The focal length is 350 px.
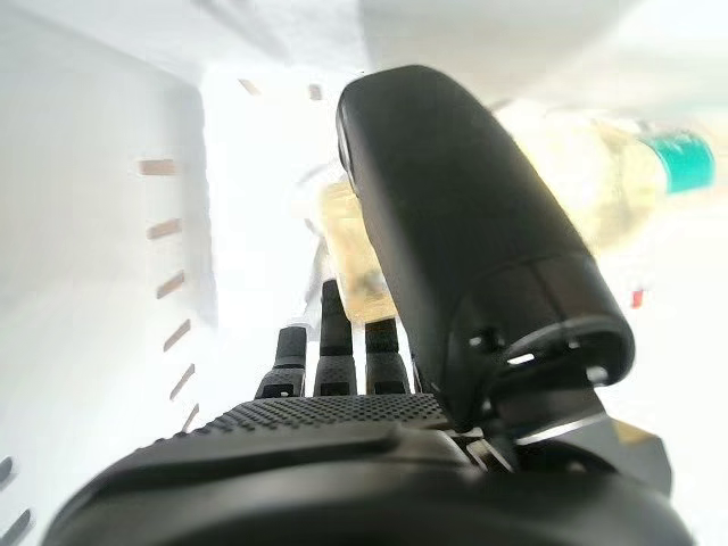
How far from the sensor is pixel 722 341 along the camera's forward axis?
20.3 cm

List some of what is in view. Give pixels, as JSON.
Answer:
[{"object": "pale bottle", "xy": [592, 170]}]
